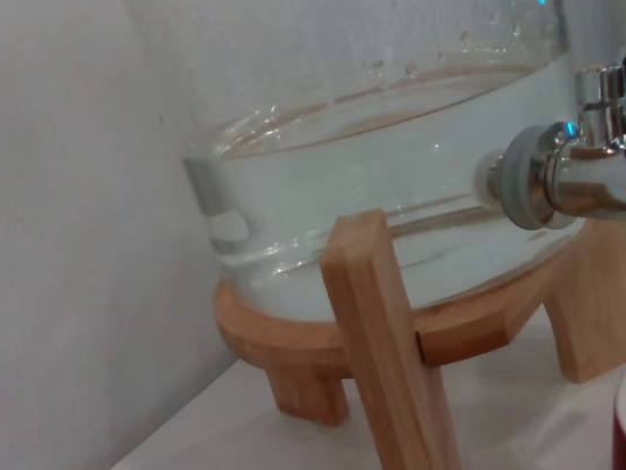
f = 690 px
I'd like the distance from the camera to the faucet at [590, 173]. Report lengths in centimetres. Digits only.
20.2
how far away is point [517, 162] from the camera in this shot
Report lengths in centimetres. Digits only.
21.1
Is point [273, 115] less than 40 centimetres from the camera? Return a boolean.
True
For this image, is point [416, 191] less than 40 centimetres away from the camera? Return a boolean.
True
